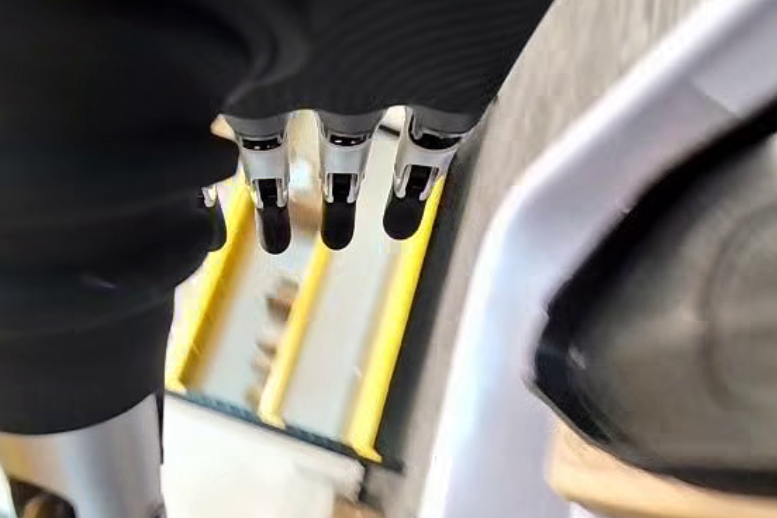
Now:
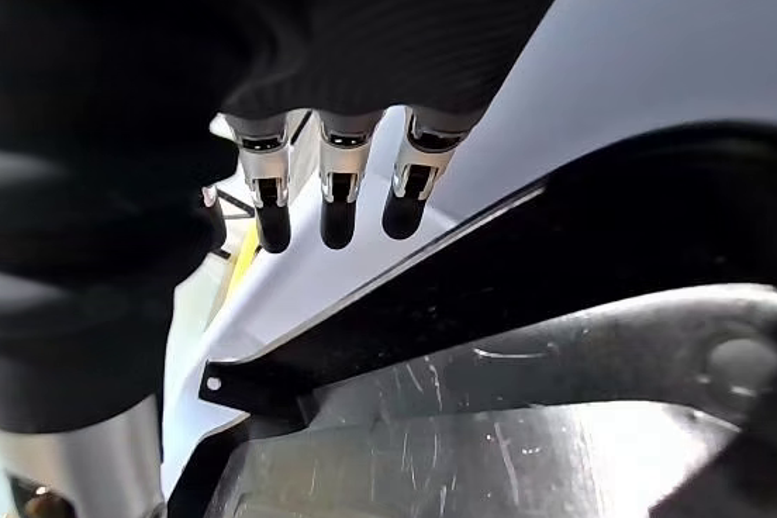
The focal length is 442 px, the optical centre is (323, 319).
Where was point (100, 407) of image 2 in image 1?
on the gripper
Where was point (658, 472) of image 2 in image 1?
out of view
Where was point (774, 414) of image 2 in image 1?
out of view
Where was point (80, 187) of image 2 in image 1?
on the gripper
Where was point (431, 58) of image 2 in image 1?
on the gripper
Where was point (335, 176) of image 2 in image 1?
on the gripper
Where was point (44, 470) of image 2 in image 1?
on the gripper
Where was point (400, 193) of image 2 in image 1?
on the gripper
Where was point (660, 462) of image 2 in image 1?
out of view
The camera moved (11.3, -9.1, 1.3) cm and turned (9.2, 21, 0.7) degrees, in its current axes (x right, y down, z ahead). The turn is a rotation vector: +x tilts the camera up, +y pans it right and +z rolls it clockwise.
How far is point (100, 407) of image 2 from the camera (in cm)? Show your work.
Same point in image 1: it moves with the camera, so can't triangulate
Estimated depth ≈ 6.3 cm
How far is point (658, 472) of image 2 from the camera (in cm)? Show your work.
Same point in image 1: out of view, so can't triangulate
Estimated depth ≈ 10.8 cm
